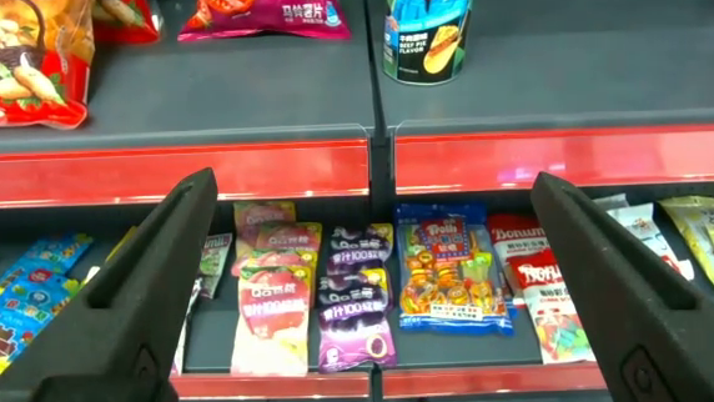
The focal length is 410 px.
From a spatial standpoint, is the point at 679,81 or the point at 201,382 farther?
the point at 201,382

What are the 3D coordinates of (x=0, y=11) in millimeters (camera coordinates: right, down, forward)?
(-267, -142, 301)

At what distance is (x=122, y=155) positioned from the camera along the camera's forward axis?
28.6cm

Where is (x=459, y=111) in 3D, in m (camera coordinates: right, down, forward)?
(0.073, -0.063, 0.289)

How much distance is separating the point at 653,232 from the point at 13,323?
1.023 metres

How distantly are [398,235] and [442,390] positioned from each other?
0.787 feet

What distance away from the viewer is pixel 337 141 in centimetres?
27.4

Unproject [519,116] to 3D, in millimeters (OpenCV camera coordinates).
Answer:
(111, -57, 279)

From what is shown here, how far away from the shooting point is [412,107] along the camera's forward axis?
0.972ft

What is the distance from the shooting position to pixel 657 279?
0.280 feet

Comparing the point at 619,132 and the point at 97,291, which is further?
the point at 619,132

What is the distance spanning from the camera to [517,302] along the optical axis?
2.040ft

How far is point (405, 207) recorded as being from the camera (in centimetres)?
72.0

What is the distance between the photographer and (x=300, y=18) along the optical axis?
0.382 meters

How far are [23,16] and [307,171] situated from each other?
0.823 ft

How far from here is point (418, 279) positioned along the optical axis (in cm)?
62.8

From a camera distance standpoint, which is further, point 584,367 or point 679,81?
point 584,367

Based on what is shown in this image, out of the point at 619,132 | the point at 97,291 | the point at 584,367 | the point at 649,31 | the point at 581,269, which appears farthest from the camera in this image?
the point at 584,367

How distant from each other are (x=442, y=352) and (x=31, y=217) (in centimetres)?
76.7

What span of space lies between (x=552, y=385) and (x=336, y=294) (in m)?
0.333

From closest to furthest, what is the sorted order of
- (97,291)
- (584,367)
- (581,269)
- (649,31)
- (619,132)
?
1. (97,291)
2. (581,269)
3. (619,132)
4. (649,31)
5. (584,367)

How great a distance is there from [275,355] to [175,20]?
0.444m

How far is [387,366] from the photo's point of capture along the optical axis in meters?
0.569
